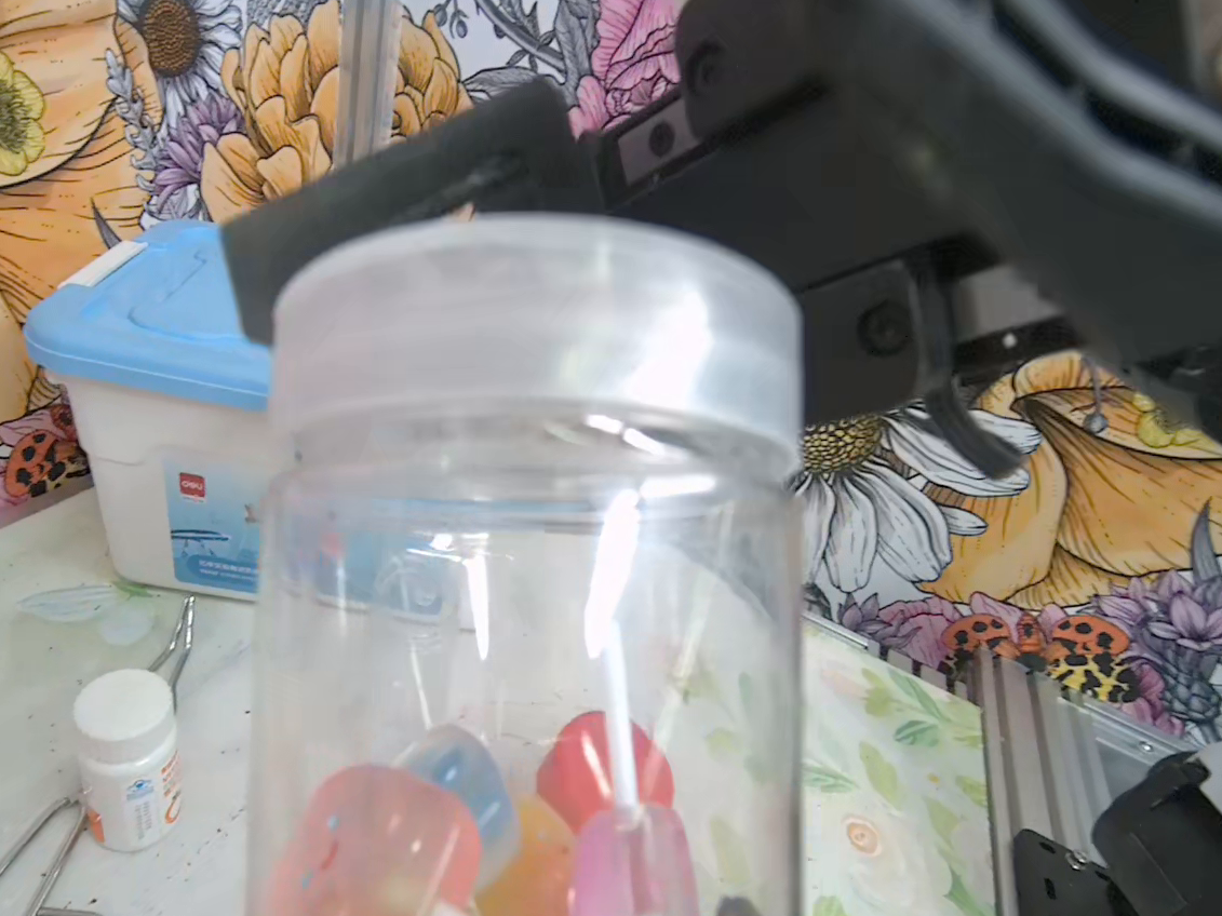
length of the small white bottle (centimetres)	8.8
